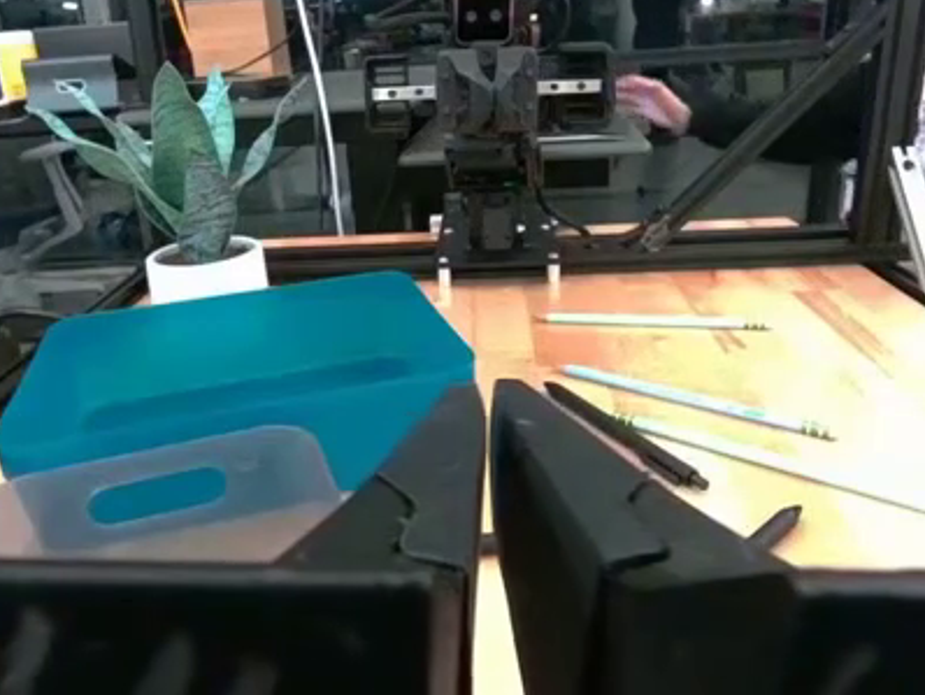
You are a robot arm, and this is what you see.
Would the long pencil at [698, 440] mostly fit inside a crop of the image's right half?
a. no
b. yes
b

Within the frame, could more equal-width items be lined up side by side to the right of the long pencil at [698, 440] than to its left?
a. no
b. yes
a

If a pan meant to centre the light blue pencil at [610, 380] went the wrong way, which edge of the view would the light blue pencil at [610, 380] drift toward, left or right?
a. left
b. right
b

